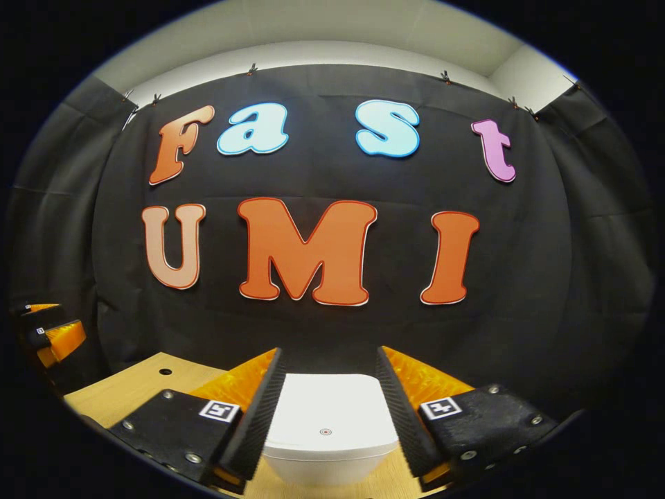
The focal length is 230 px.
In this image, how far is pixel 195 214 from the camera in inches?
22.19

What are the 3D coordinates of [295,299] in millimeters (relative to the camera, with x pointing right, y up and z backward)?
(-98, -148, -567)

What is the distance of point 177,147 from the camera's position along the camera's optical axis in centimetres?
56.0

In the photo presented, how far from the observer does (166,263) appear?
586 mm

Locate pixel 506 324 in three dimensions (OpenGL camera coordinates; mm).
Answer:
(626, -297, -568)

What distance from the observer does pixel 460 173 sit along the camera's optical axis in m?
0.53

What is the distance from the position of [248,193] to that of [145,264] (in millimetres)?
498

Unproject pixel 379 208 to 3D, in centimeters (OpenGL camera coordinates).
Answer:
(12.0, 11.8, -54.1)

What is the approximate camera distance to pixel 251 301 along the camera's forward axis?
58.3cm

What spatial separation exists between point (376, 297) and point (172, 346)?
2.581 ft

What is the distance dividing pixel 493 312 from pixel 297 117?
92.3cm

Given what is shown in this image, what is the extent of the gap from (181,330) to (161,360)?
8.26 inches

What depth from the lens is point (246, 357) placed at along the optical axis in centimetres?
61.1

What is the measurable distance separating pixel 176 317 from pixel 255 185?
0.58 metres

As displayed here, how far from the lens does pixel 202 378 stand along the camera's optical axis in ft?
1.83

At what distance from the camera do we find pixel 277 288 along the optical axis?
0.56 meters

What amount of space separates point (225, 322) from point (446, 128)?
967mm

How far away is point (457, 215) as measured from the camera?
534 millimetres
